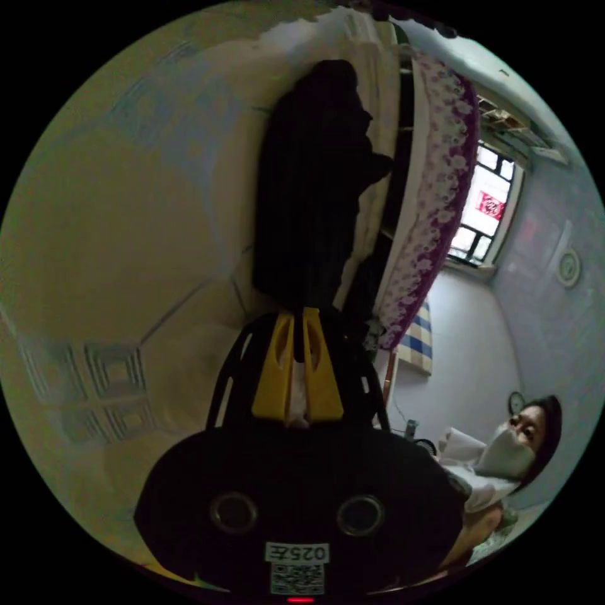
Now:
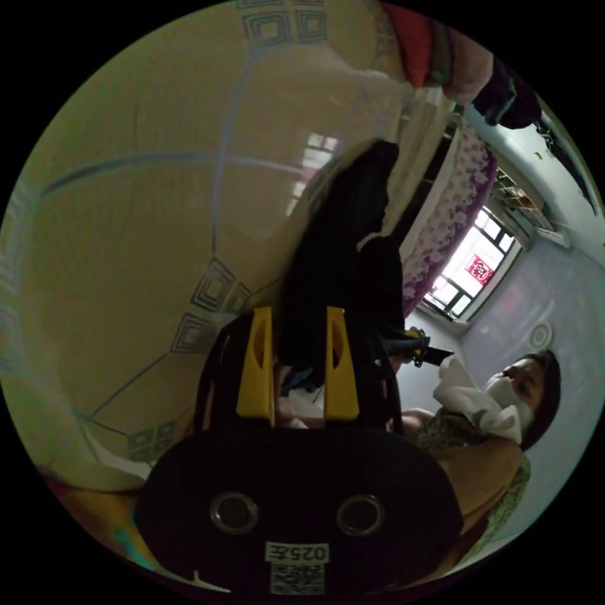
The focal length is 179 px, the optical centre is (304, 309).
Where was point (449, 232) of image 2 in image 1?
[452, 182]
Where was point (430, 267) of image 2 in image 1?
[441, 230]
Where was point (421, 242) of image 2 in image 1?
[423, 204]
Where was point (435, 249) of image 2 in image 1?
[441, 208]
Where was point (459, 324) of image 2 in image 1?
[485, 269]
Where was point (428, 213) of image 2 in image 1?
[419, 167]
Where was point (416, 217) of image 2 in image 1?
[406, 176]
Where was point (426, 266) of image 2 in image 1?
[436, 230]
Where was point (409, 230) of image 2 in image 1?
[403, 194]
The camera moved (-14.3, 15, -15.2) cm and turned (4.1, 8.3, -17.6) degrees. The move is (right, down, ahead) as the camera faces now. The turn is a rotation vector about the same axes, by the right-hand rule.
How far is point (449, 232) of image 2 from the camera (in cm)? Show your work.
Same point in image 1: (452, 182)
Lens distortion: too large to triangulate
Depth ~ 88.1 cm
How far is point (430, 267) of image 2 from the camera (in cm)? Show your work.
Same point in image 1: (441, 230)
Lens distortion: too large to triangulate
Depth ~ 107.0 cm
